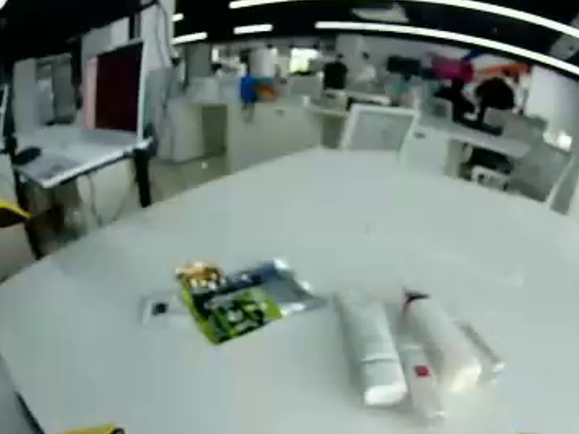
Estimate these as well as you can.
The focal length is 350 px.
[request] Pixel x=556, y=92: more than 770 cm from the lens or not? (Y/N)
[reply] N.
